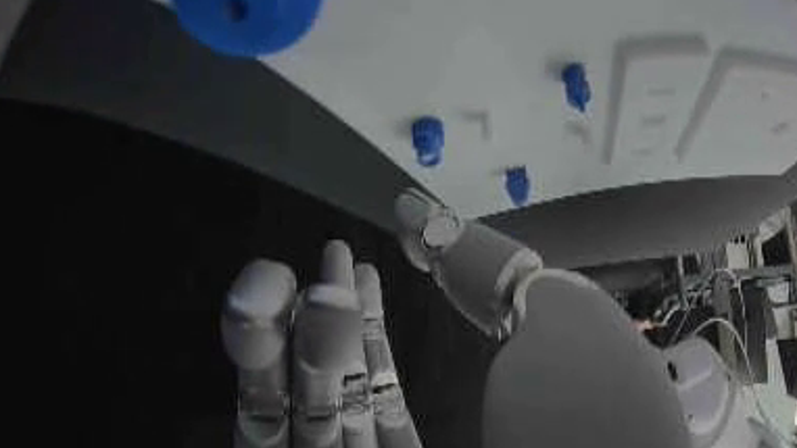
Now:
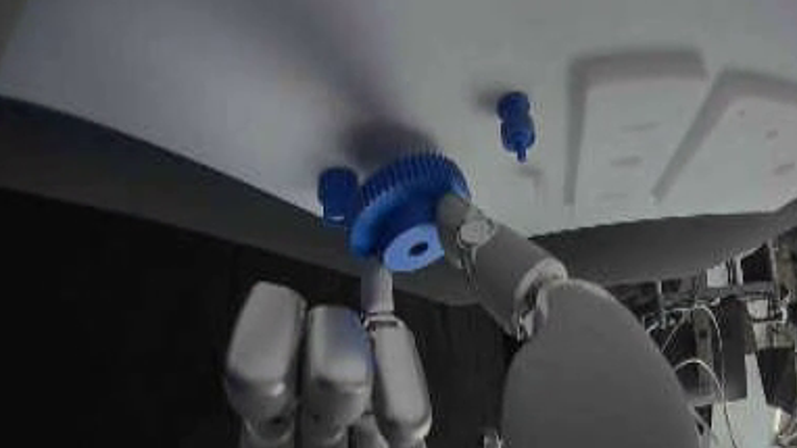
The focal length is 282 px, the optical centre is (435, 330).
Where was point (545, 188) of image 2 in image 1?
[591, 144]
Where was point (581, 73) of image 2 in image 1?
[620, 51]
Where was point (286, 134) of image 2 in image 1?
[399, 83]
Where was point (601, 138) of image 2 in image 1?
[635, 100]
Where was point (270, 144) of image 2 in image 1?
[382, 91]
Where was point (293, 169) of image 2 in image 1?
[393, 117]
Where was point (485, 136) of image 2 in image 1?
[553, 95]
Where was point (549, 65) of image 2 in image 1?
[600, 45]
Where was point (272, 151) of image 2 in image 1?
[382, 97]
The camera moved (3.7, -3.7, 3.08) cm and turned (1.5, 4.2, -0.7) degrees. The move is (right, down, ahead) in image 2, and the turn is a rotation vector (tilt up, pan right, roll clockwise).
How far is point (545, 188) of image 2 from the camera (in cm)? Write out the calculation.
Match in image 1: (591, 144)
Lens distortion: too large to triangulate
Estimated depth ≈ 16.8 cm
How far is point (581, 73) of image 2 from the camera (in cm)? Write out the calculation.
Match in image 1: (620, 51)
Lens distortion: too large to triangulate
Estimated depth ≈ 8.0 cm
